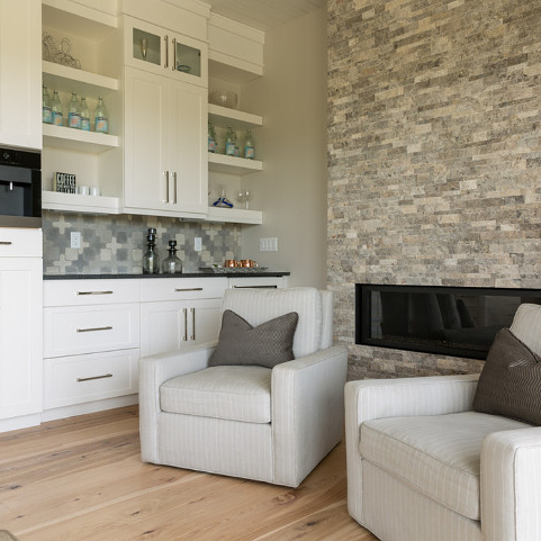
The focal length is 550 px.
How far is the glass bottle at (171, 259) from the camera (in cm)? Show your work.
Edge pixels: (172, 239), (172, 274)
Real span ≈ 27.1 cm
Span in pixels = 274 − 239 = 35 px
Depth = focal length × real span ÷ span in pixels = 550 × 27.1 ÷ 35 = 425.9 cm
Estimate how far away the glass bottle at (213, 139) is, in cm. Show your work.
Edge pixels: (212, 123), (212, 153)
Real span ≈ 25.1 cm
Span in pixels = 153 − 123 = 30 px
Depth = focal length × real span ÷ span in pixels = 550 × 25.1 ÷ 30 = 460.2 cm
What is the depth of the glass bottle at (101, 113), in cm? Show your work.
Edge pixels: (101, 97), (101, 133)
Real span ≈ 25.1 cm
Span in pixels = 133 − 97 = 36 px
Depth = focal length × real span ÷ span in pixels = 550 × 25.1 ÷ 36 = 383.5 cm
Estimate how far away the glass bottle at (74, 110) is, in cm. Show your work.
Edge pixels: (74, 92), (74, 128)
Real span ≈ 24.3 cm
Span in pixels = 128 − 92 = 36 px
Depth = focal length × real span ÷ span in pixels = 550 × 24.3 ÷ 36 = 371.2 cm
